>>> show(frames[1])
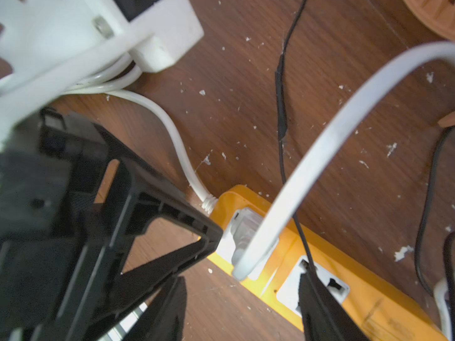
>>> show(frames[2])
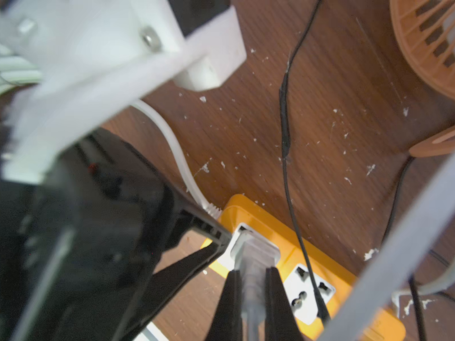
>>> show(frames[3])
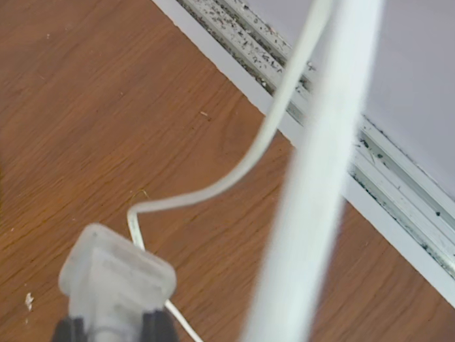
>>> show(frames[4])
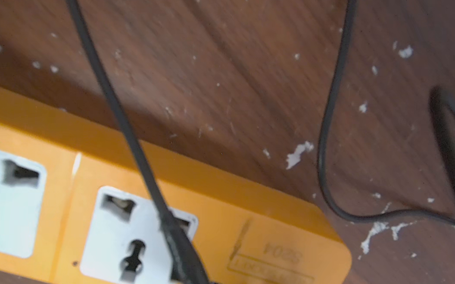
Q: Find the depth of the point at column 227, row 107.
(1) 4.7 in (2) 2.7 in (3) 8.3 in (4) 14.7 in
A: (1)
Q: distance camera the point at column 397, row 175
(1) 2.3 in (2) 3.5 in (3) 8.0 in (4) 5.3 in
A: (4)
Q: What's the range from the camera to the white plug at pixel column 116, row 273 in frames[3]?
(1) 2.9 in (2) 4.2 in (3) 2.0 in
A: (2)
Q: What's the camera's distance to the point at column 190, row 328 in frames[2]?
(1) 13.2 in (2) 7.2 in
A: (2)
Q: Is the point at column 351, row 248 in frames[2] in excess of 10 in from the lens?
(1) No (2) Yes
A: (1)
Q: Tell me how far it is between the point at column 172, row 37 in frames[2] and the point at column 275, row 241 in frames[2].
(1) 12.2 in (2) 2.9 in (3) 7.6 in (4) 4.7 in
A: (4)
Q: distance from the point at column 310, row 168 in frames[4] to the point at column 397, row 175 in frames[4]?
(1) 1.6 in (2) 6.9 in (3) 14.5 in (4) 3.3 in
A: (1)
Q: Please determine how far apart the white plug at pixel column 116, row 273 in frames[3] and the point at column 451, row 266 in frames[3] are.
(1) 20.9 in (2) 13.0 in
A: (2)
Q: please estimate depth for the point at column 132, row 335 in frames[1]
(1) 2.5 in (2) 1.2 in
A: (1)
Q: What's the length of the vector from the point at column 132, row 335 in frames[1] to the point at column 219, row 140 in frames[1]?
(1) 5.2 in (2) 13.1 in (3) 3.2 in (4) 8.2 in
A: (1)
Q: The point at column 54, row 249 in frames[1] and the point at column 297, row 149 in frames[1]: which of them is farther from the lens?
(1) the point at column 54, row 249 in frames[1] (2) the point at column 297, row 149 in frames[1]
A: (2)
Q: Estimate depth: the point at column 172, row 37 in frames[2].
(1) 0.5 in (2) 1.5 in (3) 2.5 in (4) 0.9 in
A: (3)
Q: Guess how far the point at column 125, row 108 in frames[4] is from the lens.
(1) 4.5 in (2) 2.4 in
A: (1)
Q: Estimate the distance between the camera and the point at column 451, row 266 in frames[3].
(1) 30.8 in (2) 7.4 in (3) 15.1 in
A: (3)
